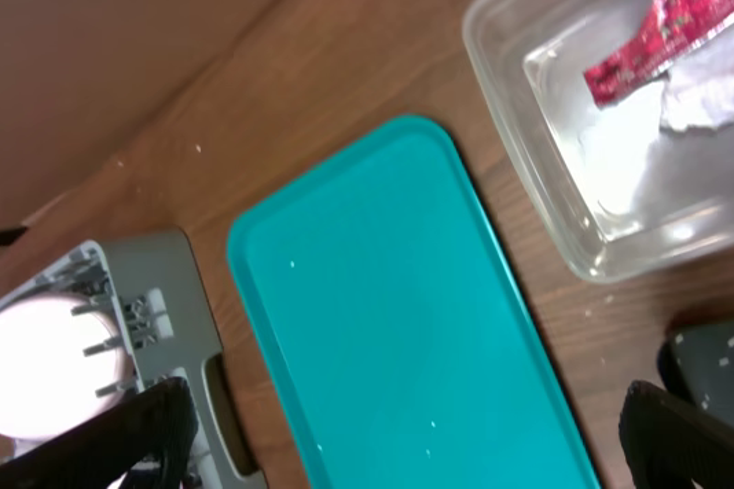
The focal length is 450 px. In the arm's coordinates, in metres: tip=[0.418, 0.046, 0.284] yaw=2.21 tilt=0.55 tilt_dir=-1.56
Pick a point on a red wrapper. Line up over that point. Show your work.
Red wrapper: at (686, 19)
Going straight down, the gripper lands at: (571, 247)
Gap right in the picture ≈ 0.065 m
Gap up in the picture ≈ 0.150 m
Picture right, in the arm's axes = (cos(yaw), sin(yaw)) = (cos(2.21), sin(2.21)) = (-0.597, 0.803)
Picture up, in the arm's axes = (-sin(yaw), cos(yaw)) = (-0.803, -0.597)
Move = gap right * picture right + gap up * picture up = 0.065 * (-0.597, 0.803) + 0.150 * (-0.803, -0.597) = (-0.159, -0.037) m
Goal = tip + move = (0.418, 0.046) + (-0.159, -0.037) = (0.259, 0.009) m
Length of the move = sqrt((-0.159)^2 + (-0.037)^2) = 0.163 m
Already lined up (within 0.02 m)? 0.163 >= 0.02, so no
